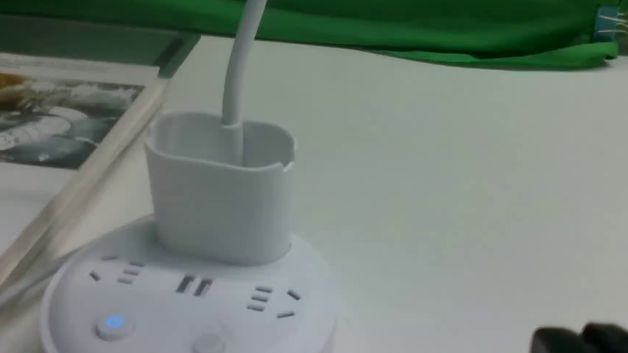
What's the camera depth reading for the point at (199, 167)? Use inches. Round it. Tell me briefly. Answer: Depth: 12 inches.
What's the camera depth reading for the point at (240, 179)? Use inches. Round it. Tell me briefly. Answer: Depth: 12 inches.
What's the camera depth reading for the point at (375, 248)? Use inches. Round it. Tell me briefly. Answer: Depth: 15 inches.
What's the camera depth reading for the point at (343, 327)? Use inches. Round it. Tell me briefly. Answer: Depth: 13 inches.
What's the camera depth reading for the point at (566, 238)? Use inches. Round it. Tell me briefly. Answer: Depth: 16 inches.
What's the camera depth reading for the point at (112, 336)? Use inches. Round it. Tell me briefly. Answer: Depth: 11 inches.
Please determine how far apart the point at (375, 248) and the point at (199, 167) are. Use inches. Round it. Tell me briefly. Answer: That's roughly 5 inches.
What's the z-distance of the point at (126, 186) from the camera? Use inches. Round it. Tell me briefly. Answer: It's about 17 inches away.
